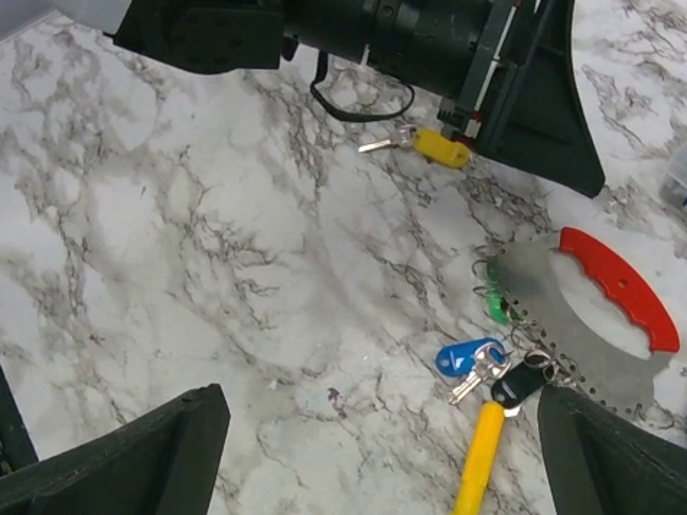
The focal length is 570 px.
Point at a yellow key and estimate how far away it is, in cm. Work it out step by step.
Position in the image: (427, 139)
Opposite edges: (414, 135), (467, 162)
Size in the image = sqrt((467 - 414)^2 + (162 - 135)^2) = 59 px
Real size: about 4.8 cm
Depth = focal length * real size / size in the image = 570 * 4.8 / 59 = 46.4 cm
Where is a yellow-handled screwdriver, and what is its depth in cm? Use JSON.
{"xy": [481, 453], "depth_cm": 36.6}
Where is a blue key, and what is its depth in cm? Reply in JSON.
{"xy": [456, 358], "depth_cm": 40.2}
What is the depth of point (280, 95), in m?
0.51
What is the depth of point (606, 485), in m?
0.10
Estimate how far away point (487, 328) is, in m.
0.41
